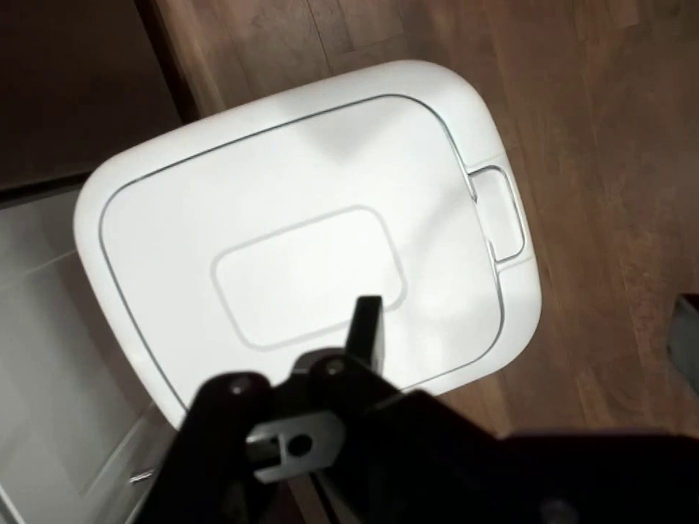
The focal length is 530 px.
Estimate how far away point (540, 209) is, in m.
1.11
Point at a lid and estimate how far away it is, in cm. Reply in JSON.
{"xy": [315, 215], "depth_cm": 47.0}
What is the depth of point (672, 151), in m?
1.10
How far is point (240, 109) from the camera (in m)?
0.46
